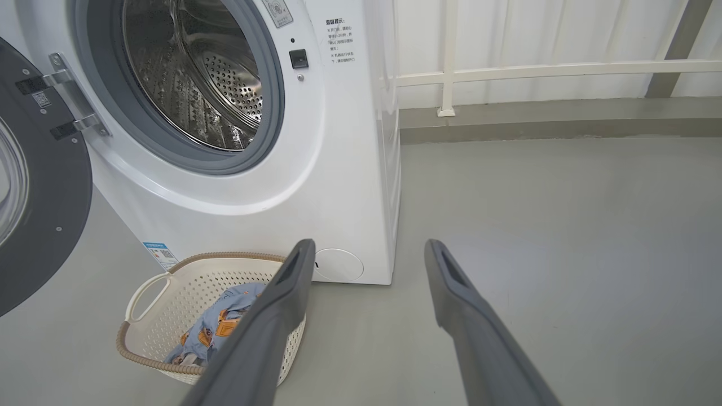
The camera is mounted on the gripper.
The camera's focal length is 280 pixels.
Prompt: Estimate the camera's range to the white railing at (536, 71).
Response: 98.2 cm

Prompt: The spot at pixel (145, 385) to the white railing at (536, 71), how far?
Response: 139.6 cm

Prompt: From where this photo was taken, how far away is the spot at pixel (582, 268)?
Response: 56.1 cm

